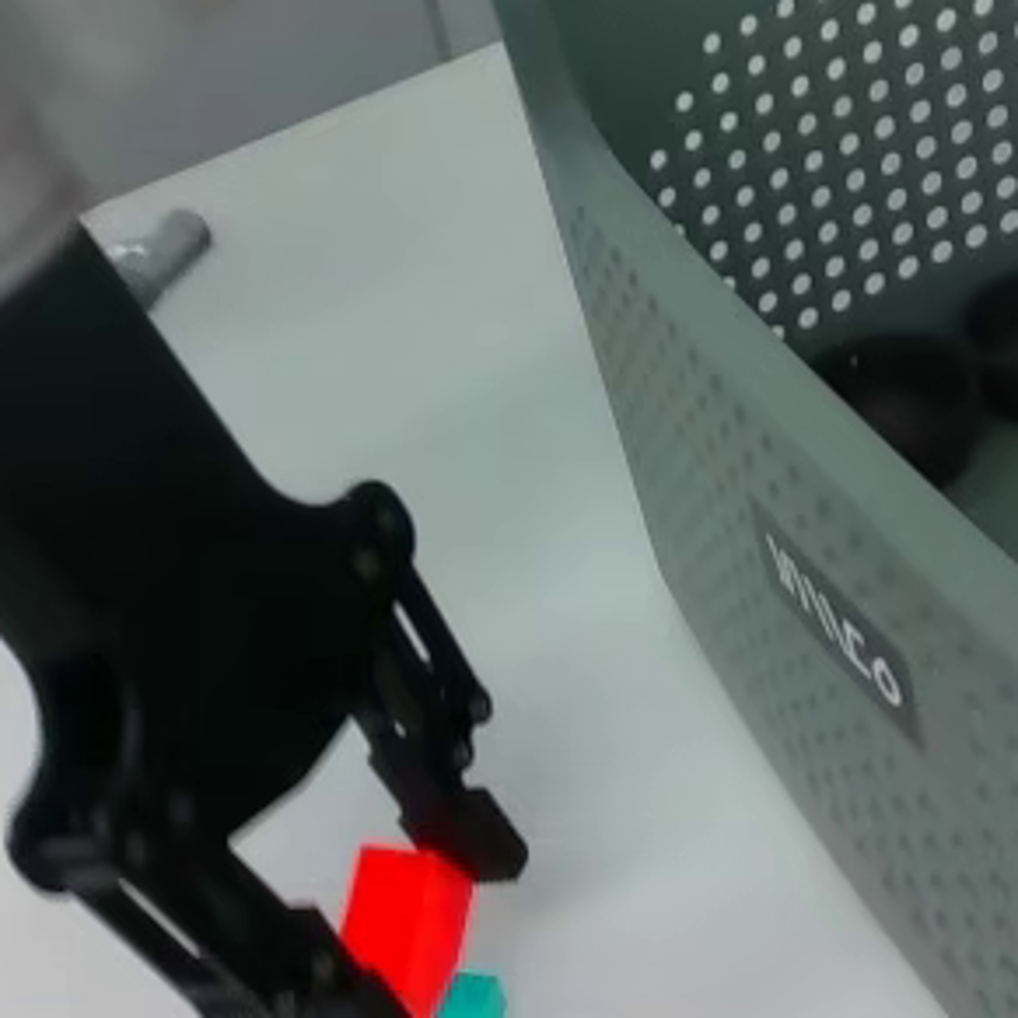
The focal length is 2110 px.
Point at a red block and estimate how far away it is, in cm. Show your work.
Position in the image: (407, 921)
Endpoints: (389, 987), (422, 847)
Size in the image = √((422 - 389)² + (987 - 847)²) = 144 px
Real size ≈ 2.5 cm
Depth = focal length · real size / size in the image = 2110 · 2.5 / 144 = 36.6 cm
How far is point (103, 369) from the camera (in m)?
0.301
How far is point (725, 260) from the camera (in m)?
0.513
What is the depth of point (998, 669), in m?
0.280
